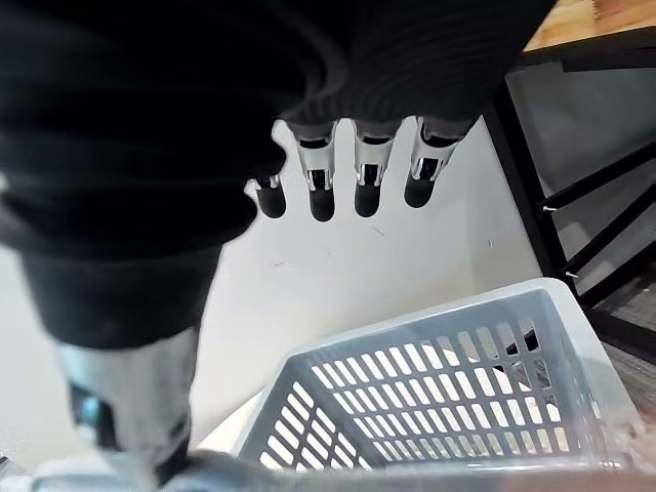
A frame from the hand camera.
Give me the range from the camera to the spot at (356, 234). 54 centimetres
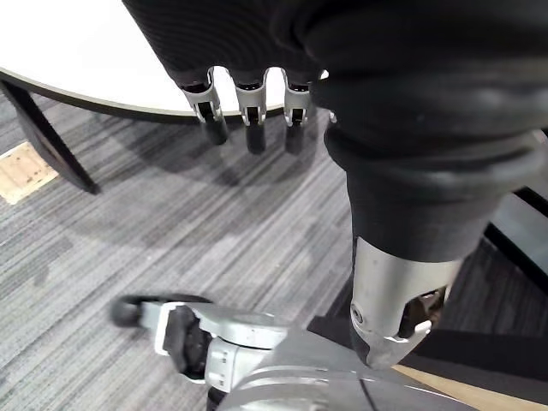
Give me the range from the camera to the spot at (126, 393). 50 centimetres
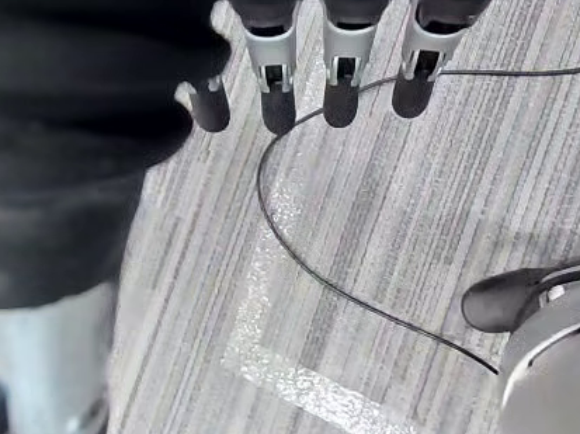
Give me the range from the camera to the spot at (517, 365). 24 centimetres
